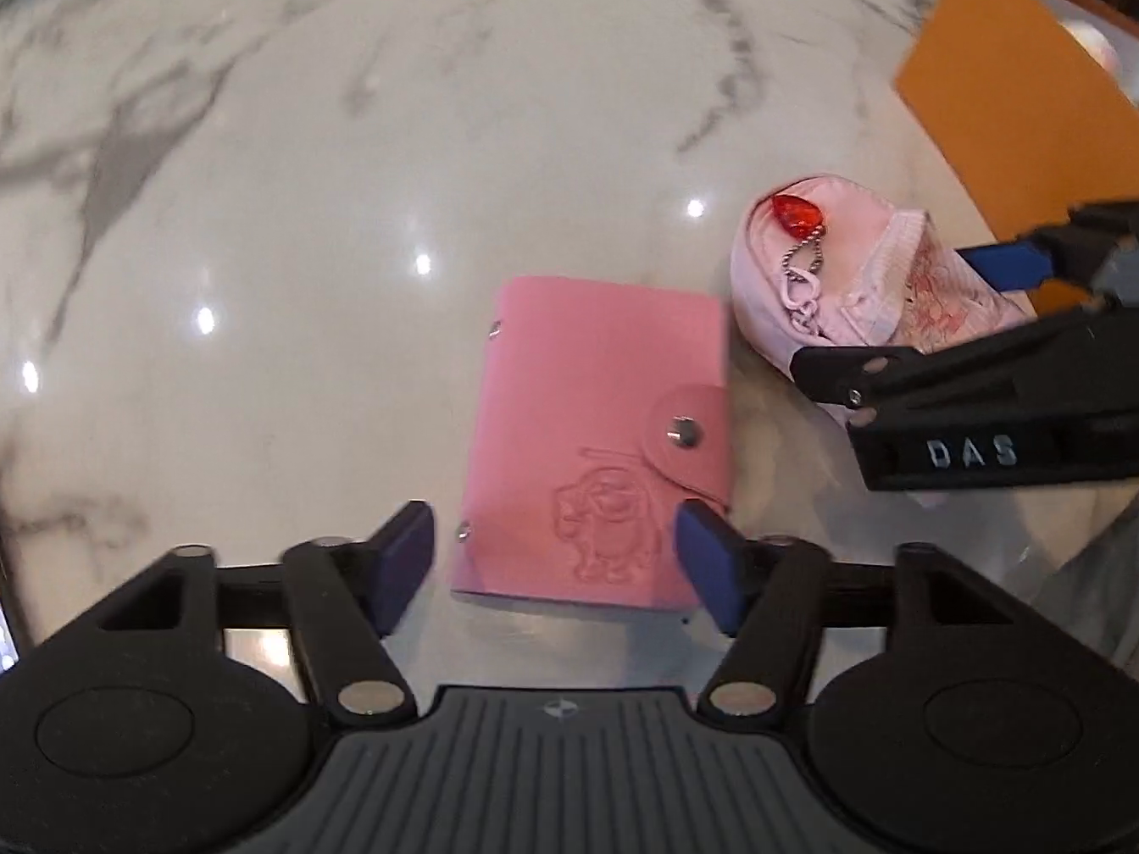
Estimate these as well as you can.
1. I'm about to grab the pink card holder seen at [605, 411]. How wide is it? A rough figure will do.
approximately 8 cm
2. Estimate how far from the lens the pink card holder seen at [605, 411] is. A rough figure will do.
approximately 19 cm
